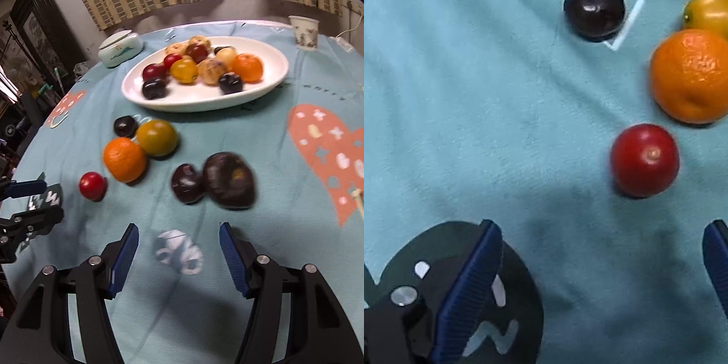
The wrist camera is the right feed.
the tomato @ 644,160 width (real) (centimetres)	3
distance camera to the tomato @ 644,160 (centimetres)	14
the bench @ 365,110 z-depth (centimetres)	17
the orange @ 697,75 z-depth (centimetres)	15
